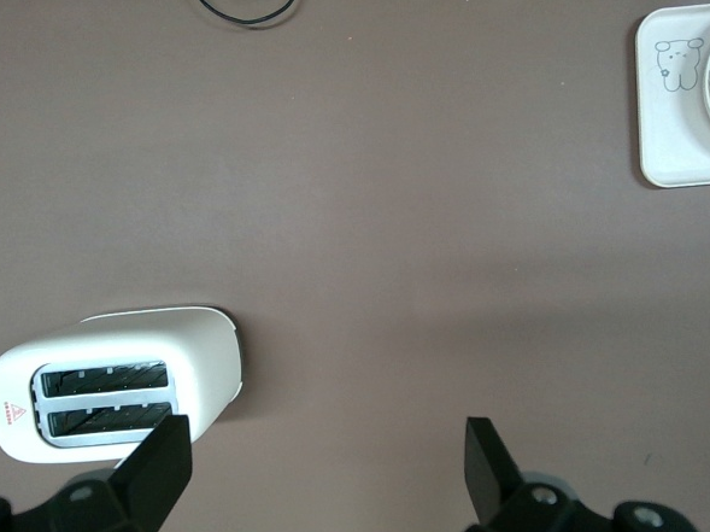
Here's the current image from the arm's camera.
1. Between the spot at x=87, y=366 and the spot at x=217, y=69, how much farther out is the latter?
5.3 inches
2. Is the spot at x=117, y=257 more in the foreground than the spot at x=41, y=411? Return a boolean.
false
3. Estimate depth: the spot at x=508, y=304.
24.1 inches
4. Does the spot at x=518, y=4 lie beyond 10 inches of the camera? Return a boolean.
true
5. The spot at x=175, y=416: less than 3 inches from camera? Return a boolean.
false
